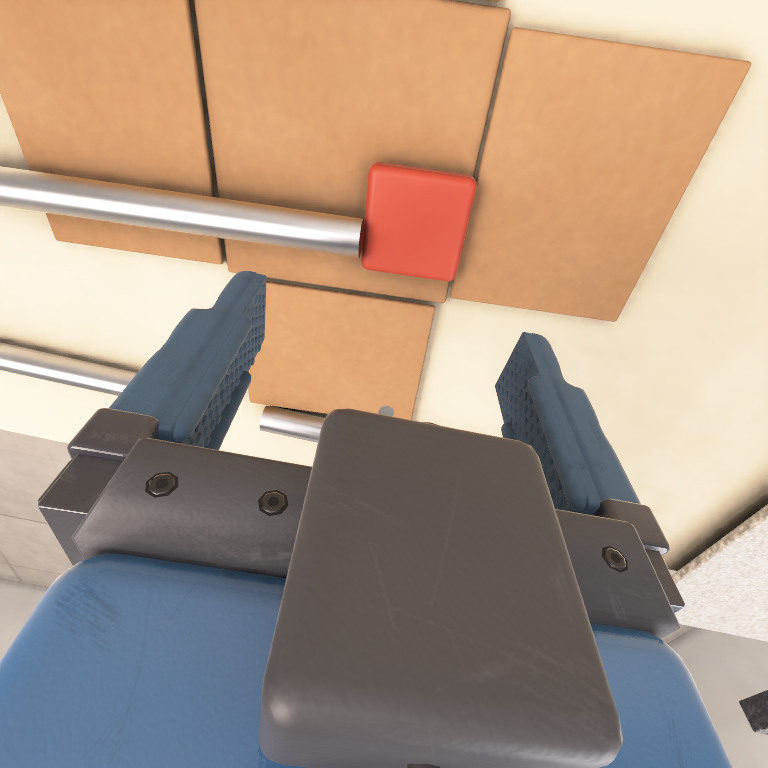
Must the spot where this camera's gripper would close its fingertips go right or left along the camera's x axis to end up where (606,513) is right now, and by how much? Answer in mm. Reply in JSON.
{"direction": "right", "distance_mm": 49}

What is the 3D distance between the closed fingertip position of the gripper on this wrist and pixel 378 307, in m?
0.071

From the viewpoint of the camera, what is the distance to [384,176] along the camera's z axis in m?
0.176

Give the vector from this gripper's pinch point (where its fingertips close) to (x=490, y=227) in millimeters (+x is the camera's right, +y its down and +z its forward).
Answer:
(48, -55, 37)

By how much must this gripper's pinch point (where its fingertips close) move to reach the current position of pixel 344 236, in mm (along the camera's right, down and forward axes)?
(-20, -48, 28)

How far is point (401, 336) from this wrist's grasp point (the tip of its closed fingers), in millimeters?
78

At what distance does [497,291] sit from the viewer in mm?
213

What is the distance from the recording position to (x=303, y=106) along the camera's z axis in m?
0.173

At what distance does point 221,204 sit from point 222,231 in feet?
0.038

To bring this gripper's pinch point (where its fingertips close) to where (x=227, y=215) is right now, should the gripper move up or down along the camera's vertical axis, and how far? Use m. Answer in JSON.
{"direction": "up", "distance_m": 0.057}

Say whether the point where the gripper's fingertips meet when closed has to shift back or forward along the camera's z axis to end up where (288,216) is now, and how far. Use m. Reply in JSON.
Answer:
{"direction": "forward", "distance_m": 0.028}

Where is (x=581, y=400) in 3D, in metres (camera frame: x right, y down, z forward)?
(0.061, 0.005, 0.125)

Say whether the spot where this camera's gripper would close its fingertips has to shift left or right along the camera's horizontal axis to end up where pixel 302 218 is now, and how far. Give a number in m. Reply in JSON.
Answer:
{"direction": "left", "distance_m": 0.039}

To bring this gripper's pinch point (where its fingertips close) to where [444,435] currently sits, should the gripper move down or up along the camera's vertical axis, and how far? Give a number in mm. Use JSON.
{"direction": "down", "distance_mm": 26}

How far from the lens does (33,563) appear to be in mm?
2111

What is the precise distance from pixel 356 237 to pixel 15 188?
15.6 centimetres

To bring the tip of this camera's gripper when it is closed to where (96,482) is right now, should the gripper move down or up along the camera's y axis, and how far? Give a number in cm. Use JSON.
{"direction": "down", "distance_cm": 3.7}

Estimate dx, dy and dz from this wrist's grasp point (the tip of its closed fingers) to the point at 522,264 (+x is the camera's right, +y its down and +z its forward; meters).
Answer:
(0.066, -0.040, 0.046)

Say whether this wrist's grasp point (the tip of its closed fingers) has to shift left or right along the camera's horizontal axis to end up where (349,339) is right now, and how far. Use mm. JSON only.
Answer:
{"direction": "left", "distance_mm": 23}
